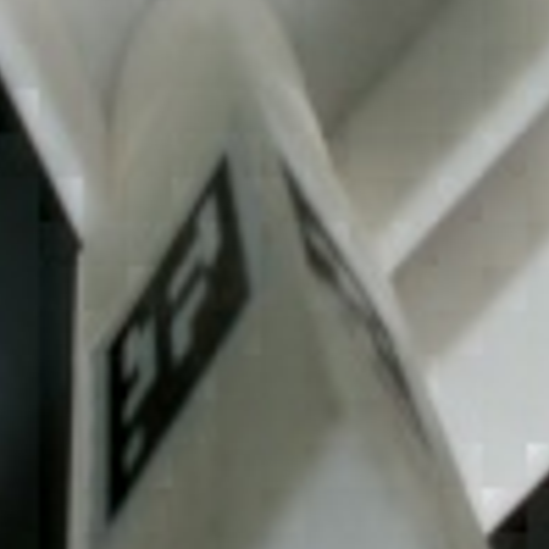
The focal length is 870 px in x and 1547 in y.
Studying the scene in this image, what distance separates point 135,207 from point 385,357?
3.8 centimetres

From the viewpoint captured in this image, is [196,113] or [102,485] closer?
[102,485]

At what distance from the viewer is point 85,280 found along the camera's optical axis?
0.12 meters

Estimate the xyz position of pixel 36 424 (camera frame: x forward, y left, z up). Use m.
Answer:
(0.160, 0.044, -0.016)

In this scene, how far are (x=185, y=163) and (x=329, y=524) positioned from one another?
0.05 metres

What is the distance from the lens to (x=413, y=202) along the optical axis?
132mm

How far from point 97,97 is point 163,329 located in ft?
0.18

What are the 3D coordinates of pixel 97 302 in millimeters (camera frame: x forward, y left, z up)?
(111, 23, -2)

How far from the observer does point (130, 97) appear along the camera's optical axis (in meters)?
0.13

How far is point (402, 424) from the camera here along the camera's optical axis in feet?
0.27

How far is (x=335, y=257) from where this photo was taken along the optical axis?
0.316 ft

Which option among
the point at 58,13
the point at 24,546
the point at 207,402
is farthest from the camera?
the point at 24,546

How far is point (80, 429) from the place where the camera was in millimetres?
100

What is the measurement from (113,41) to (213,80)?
0.116 ft

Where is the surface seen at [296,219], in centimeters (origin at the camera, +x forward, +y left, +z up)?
(8.7, -0.2, 0.3)

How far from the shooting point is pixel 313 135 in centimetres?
12.8

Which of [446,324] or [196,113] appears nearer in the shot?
[196,113]

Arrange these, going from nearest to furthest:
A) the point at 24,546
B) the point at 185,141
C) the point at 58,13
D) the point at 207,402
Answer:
the point at 207,402
the point at 185,141
the point at 58,13
the point at 24,546

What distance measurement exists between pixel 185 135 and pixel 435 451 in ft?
0.13

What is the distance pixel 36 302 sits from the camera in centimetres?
15.4

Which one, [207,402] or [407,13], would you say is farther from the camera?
[407,13]

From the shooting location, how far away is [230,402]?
0.253 feet
